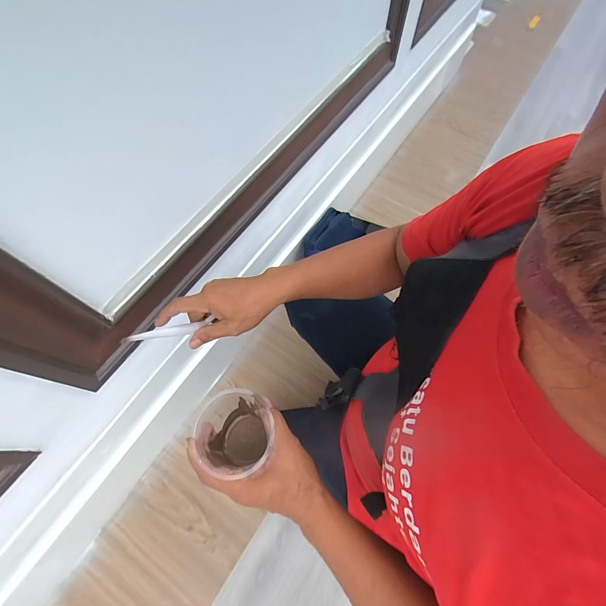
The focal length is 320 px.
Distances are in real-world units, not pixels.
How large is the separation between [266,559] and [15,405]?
648 mm

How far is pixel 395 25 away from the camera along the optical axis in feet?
2.34

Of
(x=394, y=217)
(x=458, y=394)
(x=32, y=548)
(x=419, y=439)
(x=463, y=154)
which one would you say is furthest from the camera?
(x=463, y=154)

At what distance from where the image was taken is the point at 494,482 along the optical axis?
183mm

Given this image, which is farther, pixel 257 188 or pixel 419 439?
pixel 257 188

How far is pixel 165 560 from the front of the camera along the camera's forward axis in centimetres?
74.3

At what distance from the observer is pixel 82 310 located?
397 mm

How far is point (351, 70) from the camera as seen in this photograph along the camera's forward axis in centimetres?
67.7

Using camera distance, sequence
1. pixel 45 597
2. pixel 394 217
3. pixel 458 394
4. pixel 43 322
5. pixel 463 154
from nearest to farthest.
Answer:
pixel 458 394, pixel 43 322, pixel 45 597, pixel 394 217, pixel 463 154

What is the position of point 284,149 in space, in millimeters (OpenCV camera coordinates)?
(-36, -292, 609)

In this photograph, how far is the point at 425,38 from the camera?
945 millimetres

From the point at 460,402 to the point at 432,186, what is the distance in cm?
120.9

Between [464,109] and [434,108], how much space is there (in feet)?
0.53

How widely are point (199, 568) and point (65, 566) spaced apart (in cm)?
30.4

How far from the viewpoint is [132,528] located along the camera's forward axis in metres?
0.76

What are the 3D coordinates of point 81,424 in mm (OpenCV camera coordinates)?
(-369, 202, 533)

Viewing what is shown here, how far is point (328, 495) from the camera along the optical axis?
34.7 cm

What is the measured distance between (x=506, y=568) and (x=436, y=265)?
209 mm

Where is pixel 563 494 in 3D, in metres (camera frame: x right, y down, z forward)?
(0.126, 0.093, 0.155)

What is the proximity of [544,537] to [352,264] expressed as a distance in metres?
0.35

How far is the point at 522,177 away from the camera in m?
0.27

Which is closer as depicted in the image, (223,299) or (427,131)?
(223,299)

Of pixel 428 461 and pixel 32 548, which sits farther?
pixel 32 548
